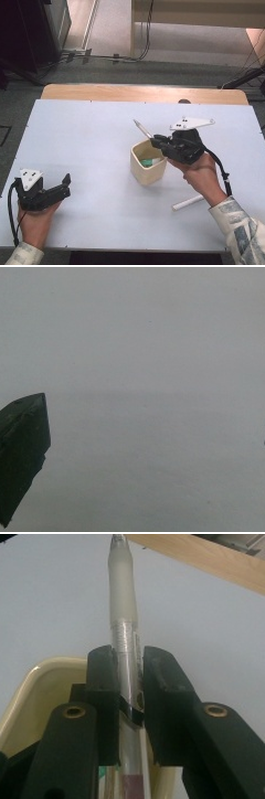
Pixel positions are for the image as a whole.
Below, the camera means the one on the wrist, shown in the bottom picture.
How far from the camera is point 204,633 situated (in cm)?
30.4

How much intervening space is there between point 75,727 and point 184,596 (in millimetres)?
300

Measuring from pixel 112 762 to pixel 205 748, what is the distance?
0.03 meters

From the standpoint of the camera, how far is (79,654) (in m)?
0.29

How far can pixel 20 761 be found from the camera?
0.07 meters

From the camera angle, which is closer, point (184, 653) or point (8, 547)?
point (184, 653)

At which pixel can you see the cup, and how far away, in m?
(31, 704), 0.144 m

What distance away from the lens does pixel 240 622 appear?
1.032 ft

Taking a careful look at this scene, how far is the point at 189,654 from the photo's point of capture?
0.29 meters

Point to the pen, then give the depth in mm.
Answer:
(123, 620), 99 mm

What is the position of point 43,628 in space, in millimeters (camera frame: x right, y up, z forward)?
(-104, 44, 314)

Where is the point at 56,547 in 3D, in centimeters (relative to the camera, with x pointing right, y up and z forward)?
(-11.8, 18.5, 42.1)

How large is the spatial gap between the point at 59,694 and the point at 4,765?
10.8 cm

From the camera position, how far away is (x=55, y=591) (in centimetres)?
35.4

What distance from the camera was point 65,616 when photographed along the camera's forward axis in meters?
0.32

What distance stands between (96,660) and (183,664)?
19.1cm

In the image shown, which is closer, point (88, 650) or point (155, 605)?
point (88, 650)

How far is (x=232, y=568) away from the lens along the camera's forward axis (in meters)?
0.41

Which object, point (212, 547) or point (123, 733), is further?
point (212, 547)
